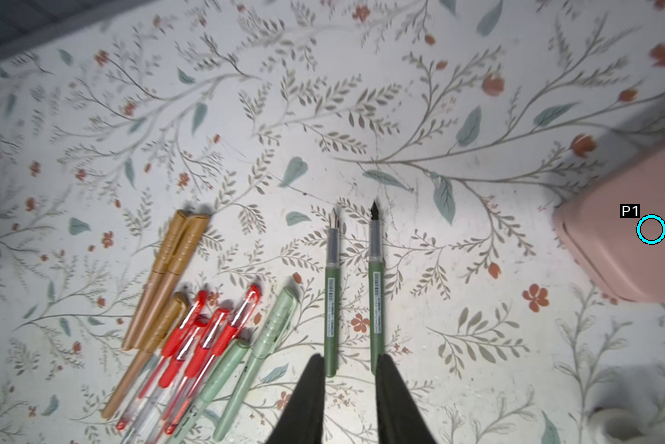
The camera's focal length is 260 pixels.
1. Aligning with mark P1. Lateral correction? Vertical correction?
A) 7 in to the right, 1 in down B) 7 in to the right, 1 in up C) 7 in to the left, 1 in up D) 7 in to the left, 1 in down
B)
